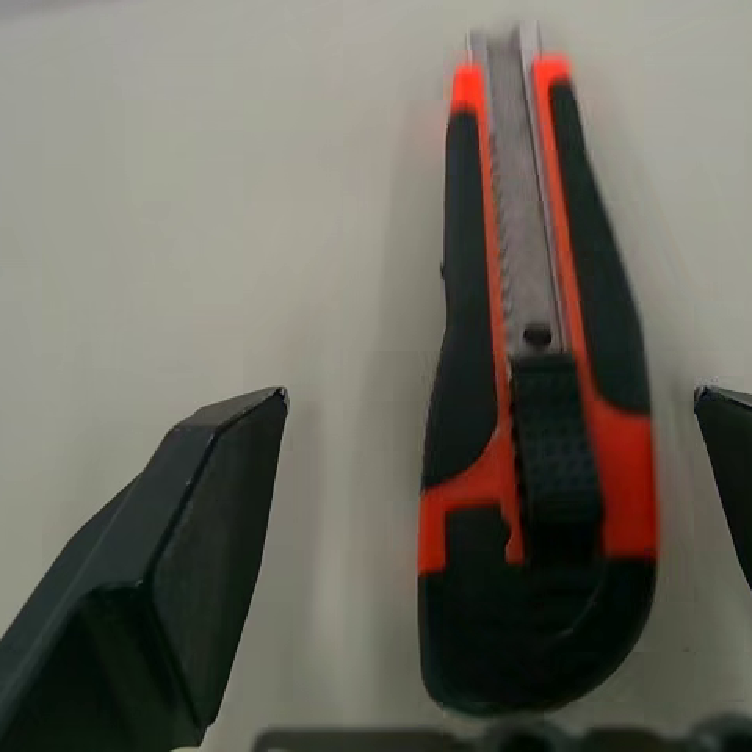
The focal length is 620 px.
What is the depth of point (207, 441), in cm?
7.2
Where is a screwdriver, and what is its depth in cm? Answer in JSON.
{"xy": [539, 484], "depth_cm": 9.1}
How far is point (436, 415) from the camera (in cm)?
10.2
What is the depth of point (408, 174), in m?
0.143
